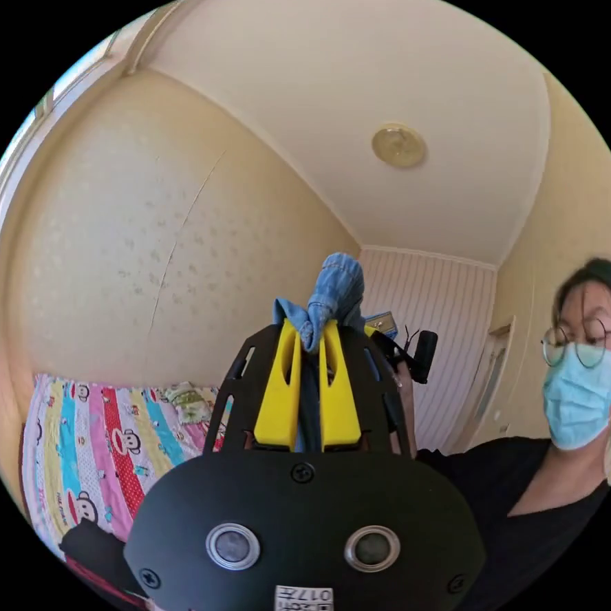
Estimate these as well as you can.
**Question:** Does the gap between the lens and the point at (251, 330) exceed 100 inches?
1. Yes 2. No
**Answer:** 2.

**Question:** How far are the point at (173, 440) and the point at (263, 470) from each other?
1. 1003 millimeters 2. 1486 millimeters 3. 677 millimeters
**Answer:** 2.

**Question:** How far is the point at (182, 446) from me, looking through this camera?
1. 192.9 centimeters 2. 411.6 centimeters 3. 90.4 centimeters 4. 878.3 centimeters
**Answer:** 3.

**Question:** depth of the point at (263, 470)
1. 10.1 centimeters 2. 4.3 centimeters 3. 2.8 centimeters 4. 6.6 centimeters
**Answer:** 2.

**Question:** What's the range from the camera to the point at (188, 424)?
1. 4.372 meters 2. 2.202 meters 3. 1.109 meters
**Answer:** 3.

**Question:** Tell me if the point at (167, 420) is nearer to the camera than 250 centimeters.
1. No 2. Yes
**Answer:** 2.

